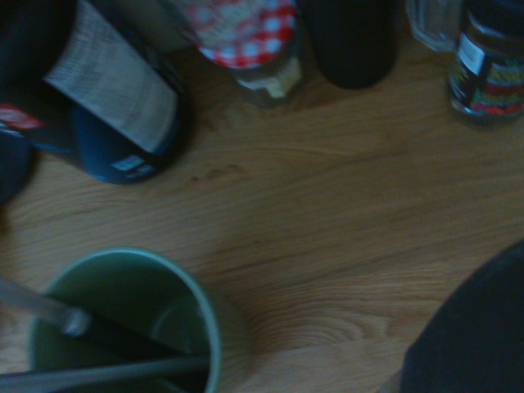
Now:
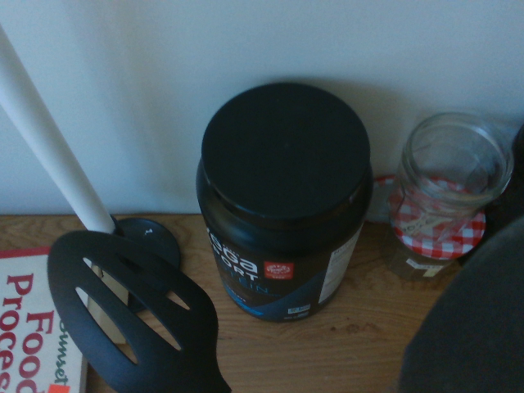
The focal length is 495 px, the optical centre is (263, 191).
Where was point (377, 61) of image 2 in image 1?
out of view
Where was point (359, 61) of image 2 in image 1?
out of view
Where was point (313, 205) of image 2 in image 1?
out of view
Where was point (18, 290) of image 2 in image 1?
out of view
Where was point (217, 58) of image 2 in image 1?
out of view
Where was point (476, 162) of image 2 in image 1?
out of view
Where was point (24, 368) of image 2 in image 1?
out of view
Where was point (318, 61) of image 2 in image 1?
out of view
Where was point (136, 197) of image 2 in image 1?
out of view
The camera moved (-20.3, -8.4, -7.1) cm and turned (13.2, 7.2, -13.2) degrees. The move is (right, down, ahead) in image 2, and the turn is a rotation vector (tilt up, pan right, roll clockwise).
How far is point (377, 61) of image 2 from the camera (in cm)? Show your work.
In image 1: out of view, so can't triangulate
Depth ≈ 37.8 cm
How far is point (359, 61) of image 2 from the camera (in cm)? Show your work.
In image 1: out of view, so can't triangulate
Depth ≈ 37.8 cm
